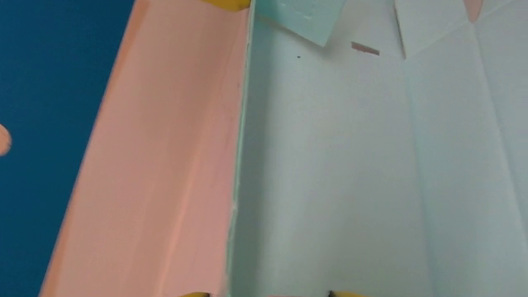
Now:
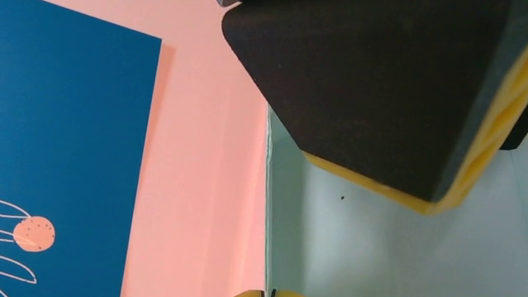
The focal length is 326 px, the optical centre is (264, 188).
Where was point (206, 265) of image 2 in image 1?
[152, 199]
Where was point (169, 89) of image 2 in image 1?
[140, 37]
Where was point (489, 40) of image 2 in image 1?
out of view
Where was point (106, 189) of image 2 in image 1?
[67, 111]
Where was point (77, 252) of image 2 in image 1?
[30, 164]
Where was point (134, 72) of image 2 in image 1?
[109, 13]
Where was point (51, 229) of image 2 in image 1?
[7, 137]
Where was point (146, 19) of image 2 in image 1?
out of view
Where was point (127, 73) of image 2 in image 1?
[103, 13]
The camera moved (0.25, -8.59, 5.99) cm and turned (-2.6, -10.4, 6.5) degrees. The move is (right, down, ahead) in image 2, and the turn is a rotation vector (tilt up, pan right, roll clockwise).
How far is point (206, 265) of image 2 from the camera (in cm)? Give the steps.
In image 1: (152, 199)
Lens distortion: small
Without the rotation = (152, 199) rotated by (2.6, 10.4, -6.5) degrees = (216, 193)
Parallax in y = 193 - 265 = -72 px
Pixels from centre = 193 - 188 = 5 px
Depth = (focal length * move down - pixels from centre * move ahead) / parallax = (326 * (-8.59) - 5 * 5.99) / (-72) = (-2800.34 - 29.95) / (-72) = -2830.29 / (-72) = 39.3 cm
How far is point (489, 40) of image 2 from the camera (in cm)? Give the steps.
In image 1: out of view, so can't triangulate
Depth ~ 3.2 cm
